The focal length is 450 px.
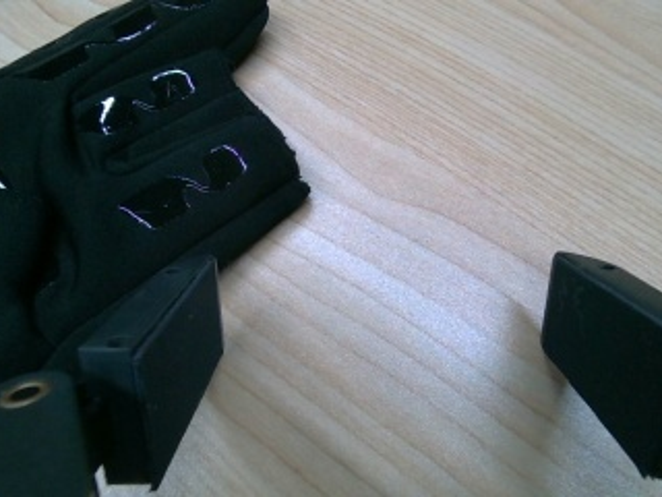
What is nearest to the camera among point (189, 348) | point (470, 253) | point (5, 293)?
point (189, 348)

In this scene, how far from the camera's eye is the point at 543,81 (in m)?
0.142

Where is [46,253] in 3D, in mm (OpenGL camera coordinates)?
(-63, -1, -100)

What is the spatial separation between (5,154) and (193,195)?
0.051 metres

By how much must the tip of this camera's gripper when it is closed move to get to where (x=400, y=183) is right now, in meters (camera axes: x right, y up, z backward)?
(0.008, 0.025, -0.013)

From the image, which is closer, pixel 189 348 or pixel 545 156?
pixel 189 348

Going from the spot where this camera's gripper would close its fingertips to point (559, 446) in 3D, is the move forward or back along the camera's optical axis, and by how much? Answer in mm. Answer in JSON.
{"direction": "back", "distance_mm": 20}

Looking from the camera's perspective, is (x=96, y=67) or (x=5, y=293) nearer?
(x=5, y=293)

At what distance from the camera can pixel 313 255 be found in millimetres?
115

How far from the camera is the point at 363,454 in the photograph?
0.093m

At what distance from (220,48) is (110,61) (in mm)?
33

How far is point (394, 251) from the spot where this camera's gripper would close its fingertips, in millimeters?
8

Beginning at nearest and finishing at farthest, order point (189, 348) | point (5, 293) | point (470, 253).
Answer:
point (189, 348), point (5, 293), point (470, 253)

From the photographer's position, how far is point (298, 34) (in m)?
0.155

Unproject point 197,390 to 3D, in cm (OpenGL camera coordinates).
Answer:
(-2.3, -2.4, -7.7)

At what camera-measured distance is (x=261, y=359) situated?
103mm

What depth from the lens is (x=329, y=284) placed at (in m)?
0.111

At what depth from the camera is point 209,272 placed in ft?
0.276

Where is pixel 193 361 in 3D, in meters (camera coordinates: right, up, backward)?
(-0.023, -0.019, -0.076)

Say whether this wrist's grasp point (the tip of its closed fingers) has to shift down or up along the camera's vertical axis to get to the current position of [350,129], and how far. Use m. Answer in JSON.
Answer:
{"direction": "up", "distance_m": 0.042}

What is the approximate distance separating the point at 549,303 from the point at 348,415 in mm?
50

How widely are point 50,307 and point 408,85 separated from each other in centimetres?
11.5

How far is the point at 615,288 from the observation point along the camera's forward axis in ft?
0.230

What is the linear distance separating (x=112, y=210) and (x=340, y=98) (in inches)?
2.91

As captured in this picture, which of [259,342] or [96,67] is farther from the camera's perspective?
[96,67]

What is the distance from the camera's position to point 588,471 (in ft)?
0.295

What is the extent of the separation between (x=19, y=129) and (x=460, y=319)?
12.6cm
